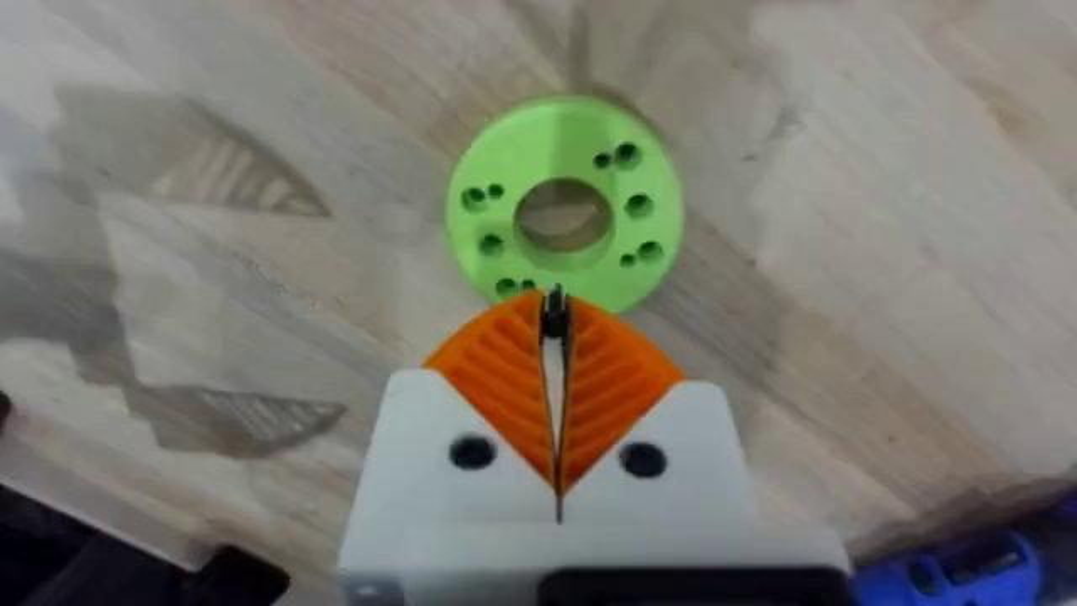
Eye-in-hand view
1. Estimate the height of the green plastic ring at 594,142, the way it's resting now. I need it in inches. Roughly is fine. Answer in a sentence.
As it sits, the green plastic ring at 594,142 is 1 inch tall.
